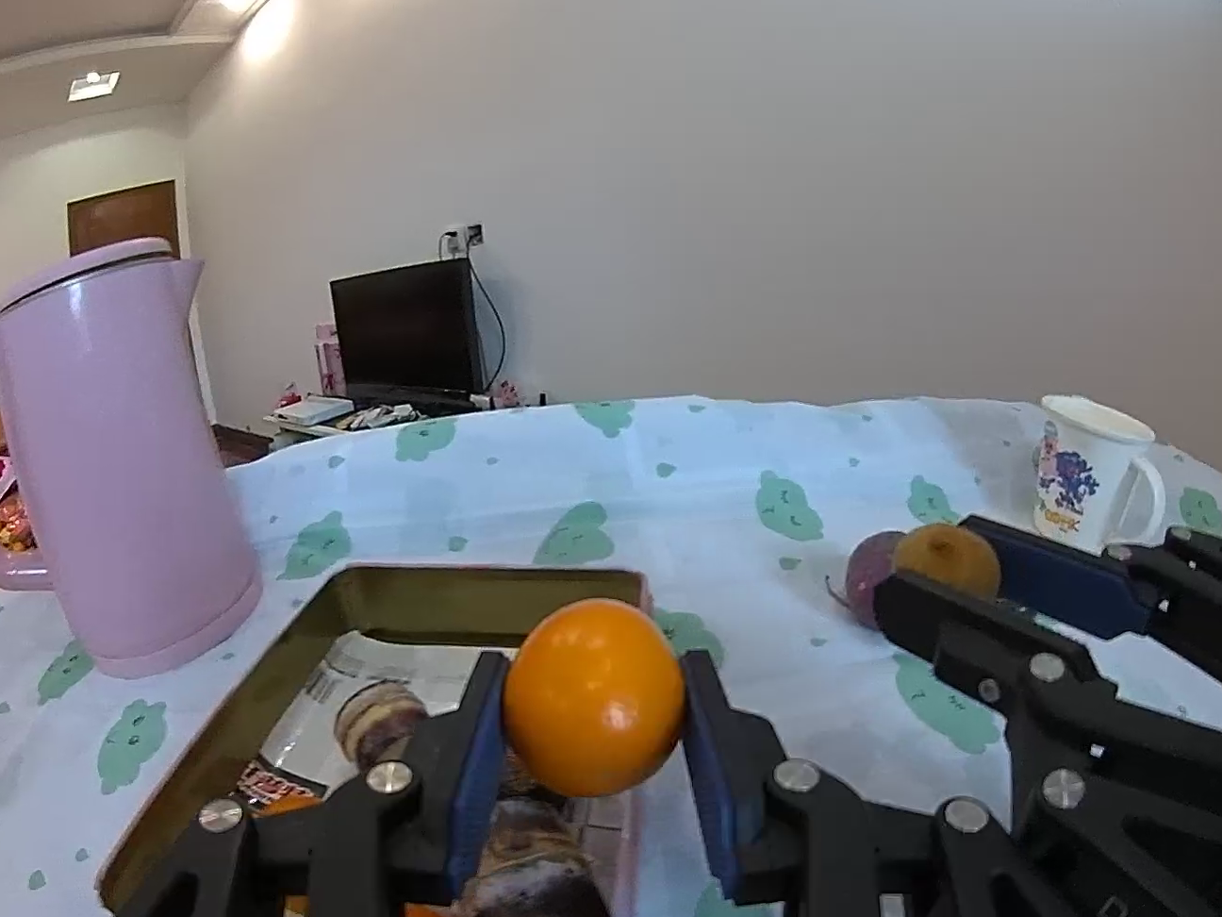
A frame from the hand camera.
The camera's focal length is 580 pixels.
<question>Would the tall pink kettle get closer to the centre if the camera's view shifted right? Return JSON.</question>
<answer>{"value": "no"}</answer>
<question>If the arm picks up objects in order from the left of the image to the right, which does it grab first, the tall pink kettle or the purple fruit at column 869, row 563? Return JSON.</question>
<answer>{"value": "the tall pink kettle"}</answer>
<question>Suppose the tall pink kettle and the small orange at column 597, row 678 were aligned directly in front of the lens, one behind the other. Which would hide the other, the small orange at column 597, row 678 or the tall pink kettle? Return JSON.</question>
<answer>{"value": "the small orange"}</answer>
<question>If you nudge a selection box from the small orange at column 597, row 678 to the purple fruit at column 869, row 563 on this image using arrow keys, do you press left or right? Return JSON.</question>
<answer>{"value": "right"}</answer>
<question>Starting at the camera, which would the arm touch after the shorter straight move, the small orange at column 597, row 678 or the purple fruit at column 869, row 563? Return JSON.</question>
<answer>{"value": "the small orange"}</answer>
